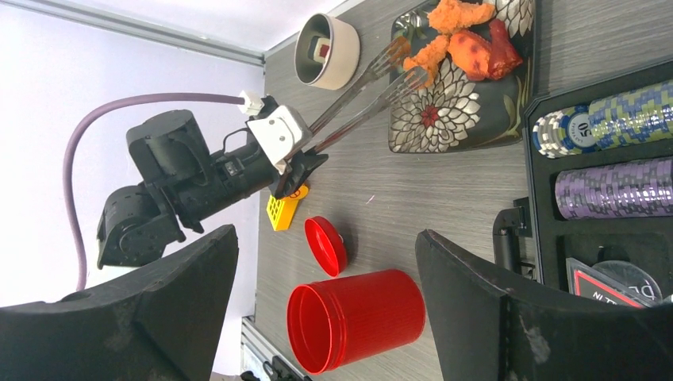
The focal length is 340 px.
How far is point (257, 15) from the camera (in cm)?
71.0
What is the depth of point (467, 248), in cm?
40.8
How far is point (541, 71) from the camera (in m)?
0.340
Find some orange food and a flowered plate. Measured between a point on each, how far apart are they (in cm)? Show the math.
Orange food: at (444, 19), depth ≈ 39.3 cm
Flowered plate: at (461, 115), depth ≈ 40.6 cm
Difference across the image ≈ 11.0 cm
Depth difference = 40.6 − 39.3 = 1.3 cm
Distance = √(difference across the image² + depth difference²) = √(11.0² + 1.3²) = 11.1 cm
